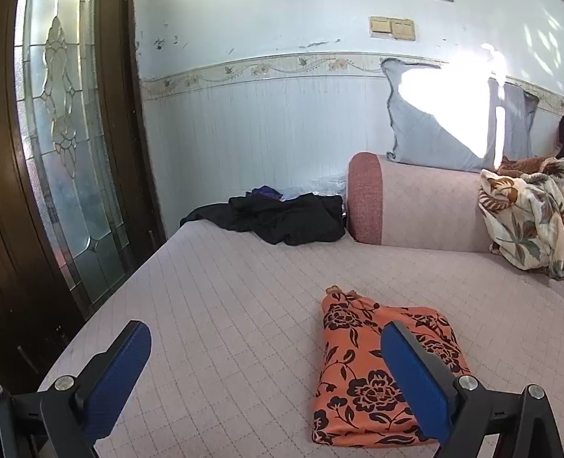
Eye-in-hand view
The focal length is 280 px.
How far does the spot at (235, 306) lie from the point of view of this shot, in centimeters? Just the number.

53.2

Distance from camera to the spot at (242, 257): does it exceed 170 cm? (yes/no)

No.

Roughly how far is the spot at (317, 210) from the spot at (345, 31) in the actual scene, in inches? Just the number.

26.9

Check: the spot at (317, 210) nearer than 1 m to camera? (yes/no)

Yes.

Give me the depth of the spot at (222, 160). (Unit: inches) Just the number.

44.7

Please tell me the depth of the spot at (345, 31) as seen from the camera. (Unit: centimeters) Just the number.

81.4

